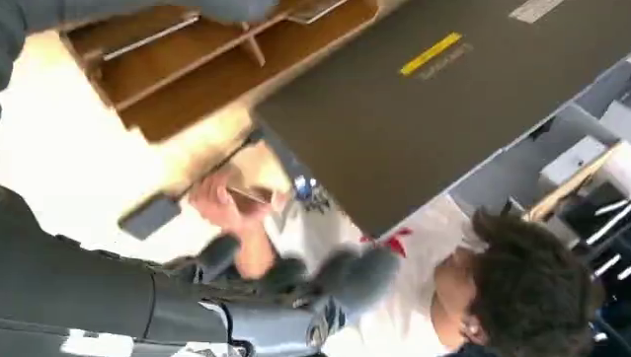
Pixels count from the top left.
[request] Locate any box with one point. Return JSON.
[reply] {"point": [197, 52]}
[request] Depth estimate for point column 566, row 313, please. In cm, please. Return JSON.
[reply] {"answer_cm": 64.7}
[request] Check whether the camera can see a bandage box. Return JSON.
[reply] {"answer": false}
